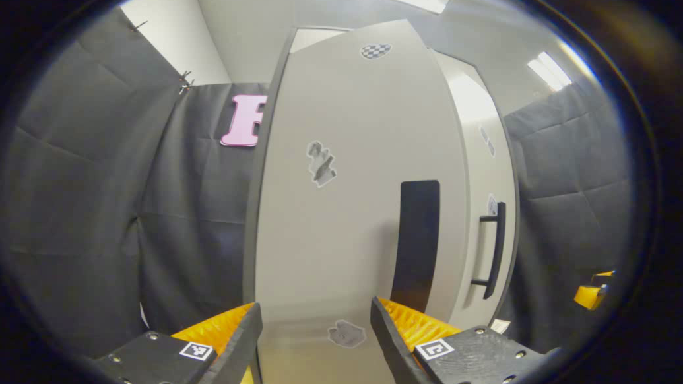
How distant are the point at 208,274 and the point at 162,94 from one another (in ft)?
3.663

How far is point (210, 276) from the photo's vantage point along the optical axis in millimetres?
739

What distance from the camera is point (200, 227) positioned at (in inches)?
30.51

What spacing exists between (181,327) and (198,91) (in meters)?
1.527

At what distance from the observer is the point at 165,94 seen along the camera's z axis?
74.3 centimetres

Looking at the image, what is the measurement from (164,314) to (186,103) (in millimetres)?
1332

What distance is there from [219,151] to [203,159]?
0.301 feet

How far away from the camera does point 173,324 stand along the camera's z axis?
59.0cm

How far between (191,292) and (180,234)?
32.1cm

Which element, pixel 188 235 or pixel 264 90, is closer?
pixel 188 235

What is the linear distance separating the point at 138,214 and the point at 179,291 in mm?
468

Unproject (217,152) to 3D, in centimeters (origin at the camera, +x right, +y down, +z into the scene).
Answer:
(-59.8, -22.5, 88.5)

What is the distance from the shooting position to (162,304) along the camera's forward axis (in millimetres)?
600

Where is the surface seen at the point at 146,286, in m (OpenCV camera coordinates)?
(-0.929, 0.526, 0.586)

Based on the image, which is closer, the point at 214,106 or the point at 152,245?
the point at 152,245

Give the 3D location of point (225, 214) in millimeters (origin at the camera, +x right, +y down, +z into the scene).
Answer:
(-513, 110, 830)

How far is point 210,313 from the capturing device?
689 millimetres

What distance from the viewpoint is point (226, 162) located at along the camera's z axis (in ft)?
2.913

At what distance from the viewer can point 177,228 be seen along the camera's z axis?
28.78 inches

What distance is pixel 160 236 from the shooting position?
0.686 m
